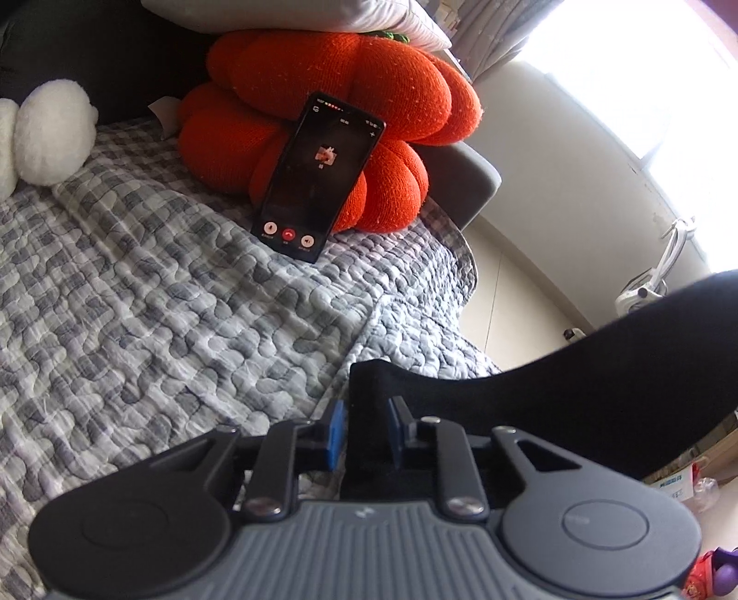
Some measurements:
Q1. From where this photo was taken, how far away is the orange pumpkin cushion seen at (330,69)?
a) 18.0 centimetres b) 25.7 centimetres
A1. b) 25.7 centimetres

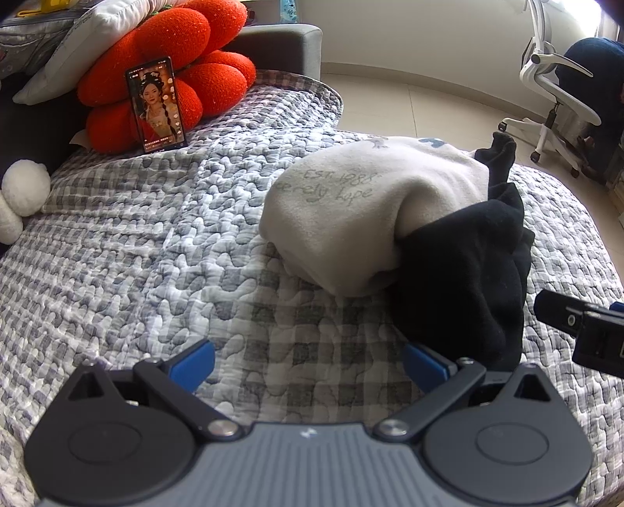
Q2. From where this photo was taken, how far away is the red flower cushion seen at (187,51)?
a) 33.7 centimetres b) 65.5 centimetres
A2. a) 33.7 centimetres

